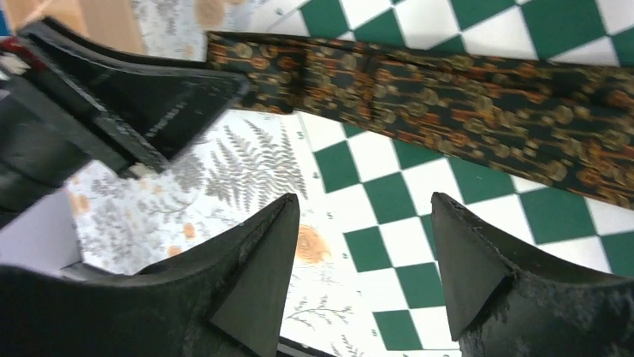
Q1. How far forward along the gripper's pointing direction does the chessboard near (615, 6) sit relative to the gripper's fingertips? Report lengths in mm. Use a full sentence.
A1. The approach depth from the fingertips to the chessboard near (615, 6) is about 107 mm.

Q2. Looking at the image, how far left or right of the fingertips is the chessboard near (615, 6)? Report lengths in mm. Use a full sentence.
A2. The side-to-side move that centers the gripper on the chessboard near (615, 6) is 135 mm to the right.

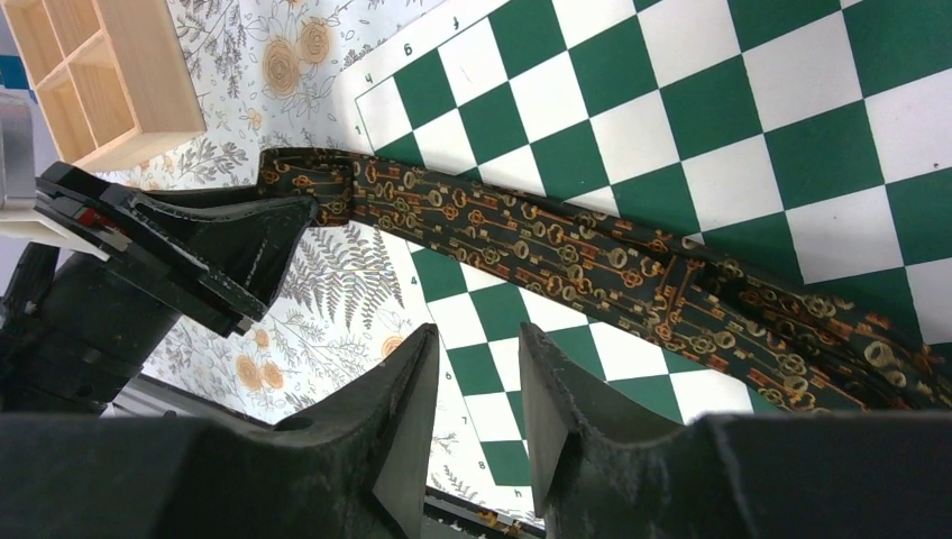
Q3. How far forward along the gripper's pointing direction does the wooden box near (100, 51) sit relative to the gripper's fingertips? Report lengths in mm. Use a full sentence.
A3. The approach depth from the fingertips to the wooden box near (100, 51) is about 312 mm.

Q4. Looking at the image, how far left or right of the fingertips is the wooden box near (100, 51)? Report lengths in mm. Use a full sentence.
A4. The side-to-side move that centers the gripper on the wooden box near (100, 51) is 312 mm to the left.

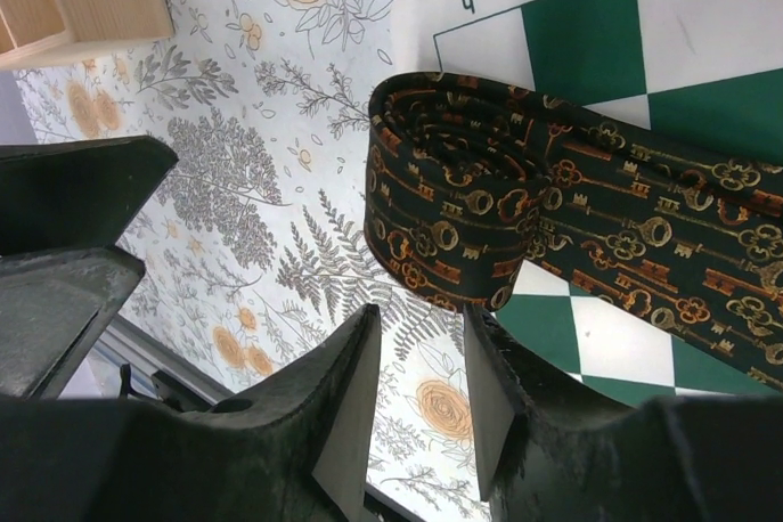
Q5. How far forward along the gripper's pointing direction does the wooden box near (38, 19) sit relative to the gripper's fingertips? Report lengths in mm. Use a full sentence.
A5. The approach depth from the fingertips to the wooden box near (38, 19) is about 211 mm.

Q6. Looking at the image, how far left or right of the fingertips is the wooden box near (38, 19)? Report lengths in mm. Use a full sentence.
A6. The side-to-side move that centers the gripper on the wooden box near (38, 19) is 229 mm to the left.

